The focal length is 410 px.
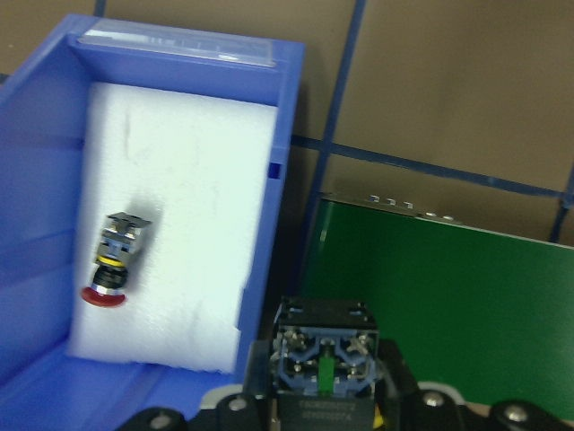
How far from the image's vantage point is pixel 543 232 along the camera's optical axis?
407mm

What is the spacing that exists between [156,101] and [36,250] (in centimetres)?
16.2

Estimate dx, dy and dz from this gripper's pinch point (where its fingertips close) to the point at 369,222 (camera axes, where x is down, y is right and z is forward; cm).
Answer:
(-5.2, 5.2, 17.6)

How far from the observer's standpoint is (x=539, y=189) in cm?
40.2

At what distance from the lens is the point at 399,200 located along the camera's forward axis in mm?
402

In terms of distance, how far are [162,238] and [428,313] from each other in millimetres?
241

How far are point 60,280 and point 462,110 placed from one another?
1.321ft

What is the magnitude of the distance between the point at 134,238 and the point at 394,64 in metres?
0.285

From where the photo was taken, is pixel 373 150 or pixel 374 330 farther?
pixel 373 150

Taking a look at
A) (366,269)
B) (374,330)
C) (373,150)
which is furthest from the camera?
(373,150)

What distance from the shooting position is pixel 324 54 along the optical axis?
387mm

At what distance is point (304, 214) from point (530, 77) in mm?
249

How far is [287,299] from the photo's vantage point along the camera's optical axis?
16.5cm

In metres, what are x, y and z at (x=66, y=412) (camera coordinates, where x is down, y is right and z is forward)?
(0.150, -0.170, 0.313)

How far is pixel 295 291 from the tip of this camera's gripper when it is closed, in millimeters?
247

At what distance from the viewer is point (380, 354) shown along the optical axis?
0.143 metres

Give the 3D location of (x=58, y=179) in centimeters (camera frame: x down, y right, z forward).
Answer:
(-3.0, -19.8, 35.4)

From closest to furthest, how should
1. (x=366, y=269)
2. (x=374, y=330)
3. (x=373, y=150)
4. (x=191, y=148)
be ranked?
(x=374, y=330) → (x=366, y=269) → (x=191, y=148) → (x=373, y=150)

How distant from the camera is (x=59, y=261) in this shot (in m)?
0.369

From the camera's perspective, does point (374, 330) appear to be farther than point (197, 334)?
No

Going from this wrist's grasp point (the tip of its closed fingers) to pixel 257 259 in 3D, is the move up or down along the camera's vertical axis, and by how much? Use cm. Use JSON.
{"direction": "up", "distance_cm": 2.7}

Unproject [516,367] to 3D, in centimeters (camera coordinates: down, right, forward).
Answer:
(12.9, 19.0, 35.0)

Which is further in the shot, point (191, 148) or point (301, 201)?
point (301, 201)

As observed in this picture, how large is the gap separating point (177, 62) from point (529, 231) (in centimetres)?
36.2

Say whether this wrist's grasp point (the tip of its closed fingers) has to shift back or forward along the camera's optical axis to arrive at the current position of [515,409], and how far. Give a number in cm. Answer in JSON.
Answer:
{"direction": "back", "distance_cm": 5.7}

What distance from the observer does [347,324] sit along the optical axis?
0.141 m

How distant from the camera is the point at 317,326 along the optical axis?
0.139 meters
